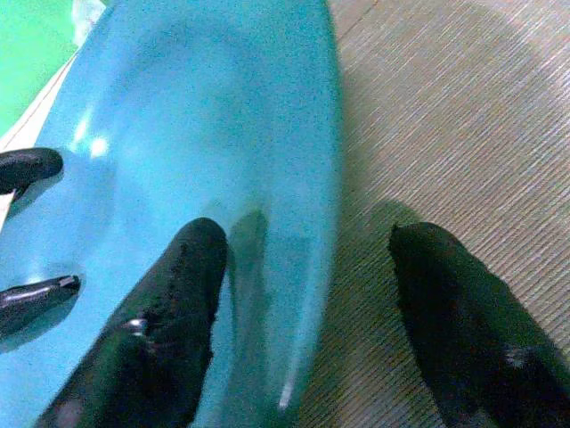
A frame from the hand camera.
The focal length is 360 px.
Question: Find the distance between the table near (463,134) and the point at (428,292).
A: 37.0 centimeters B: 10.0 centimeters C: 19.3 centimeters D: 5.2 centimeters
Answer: D: 5.2 centimeters

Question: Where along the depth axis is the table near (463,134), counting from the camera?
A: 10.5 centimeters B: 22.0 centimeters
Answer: A: 10.5 centimeters

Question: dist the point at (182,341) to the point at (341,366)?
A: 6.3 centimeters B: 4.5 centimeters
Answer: B: 4.5 centimeters

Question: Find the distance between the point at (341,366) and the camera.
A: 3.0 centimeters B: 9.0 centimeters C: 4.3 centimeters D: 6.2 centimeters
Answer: B: 9.0 centimeters

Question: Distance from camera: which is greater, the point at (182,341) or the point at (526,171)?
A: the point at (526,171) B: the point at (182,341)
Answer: A: the point at (526,171)

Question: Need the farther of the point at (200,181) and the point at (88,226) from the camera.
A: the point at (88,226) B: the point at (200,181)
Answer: A: the point at (88,226)

